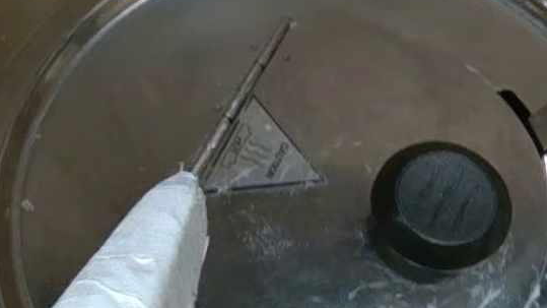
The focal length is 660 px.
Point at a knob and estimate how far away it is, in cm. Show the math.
Location: (438, 196)
Edge pixels: (371, 221), (509, 192)
Size in pixels = sqrt((509 - 371)^2 + (221 - 192)^2) = 141 px
Physical size ≈ 4.3 cm
Depth = focal length * physical size / size in pixels = 660 * 4.3 / 141 = 20.1 cm
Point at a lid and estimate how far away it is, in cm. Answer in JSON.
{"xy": [347, 60], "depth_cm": 24.1}
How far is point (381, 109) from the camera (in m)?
0.23
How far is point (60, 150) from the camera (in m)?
0.22
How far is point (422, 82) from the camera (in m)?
0.24
